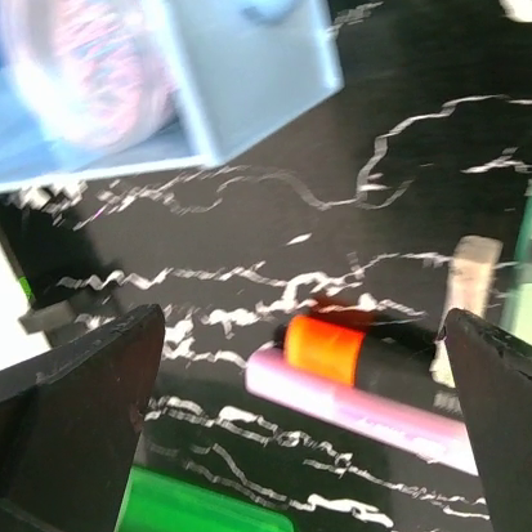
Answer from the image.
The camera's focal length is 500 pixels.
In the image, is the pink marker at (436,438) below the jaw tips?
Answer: Yes.
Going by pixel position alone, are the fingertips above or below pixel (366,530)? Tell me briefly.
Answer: In the picture, the fingertips are above pixel (366,530).
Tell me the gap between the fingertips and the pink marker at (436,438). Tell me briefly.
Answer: Distance is 10.0 centimetres.
